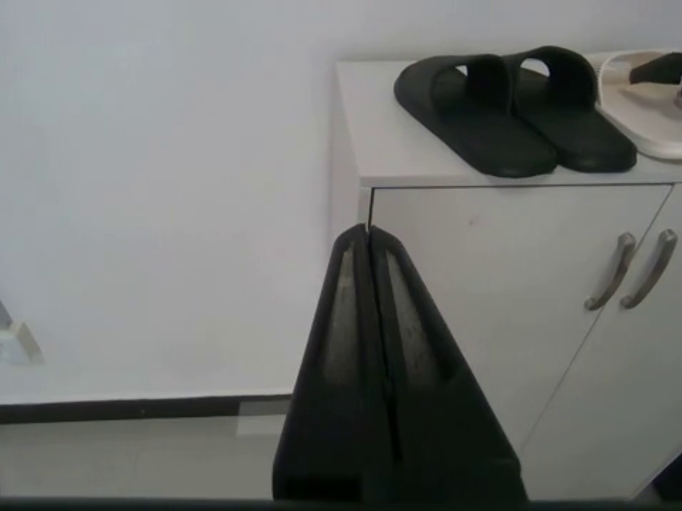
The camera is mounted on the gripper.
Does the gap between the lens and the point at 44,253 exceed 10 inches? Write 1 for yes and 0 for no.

1

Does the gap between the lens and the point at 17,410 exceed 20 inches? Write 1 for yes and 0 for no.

1

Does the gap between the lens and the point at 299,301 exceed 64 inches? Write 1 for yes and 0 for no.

0

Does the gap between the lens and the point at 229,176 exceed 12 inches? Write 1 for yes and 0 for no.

1

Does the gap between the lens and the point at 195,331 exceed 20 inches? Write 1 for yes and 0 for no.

1

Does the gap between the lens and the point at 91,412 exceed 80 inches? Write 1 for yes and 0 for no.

0

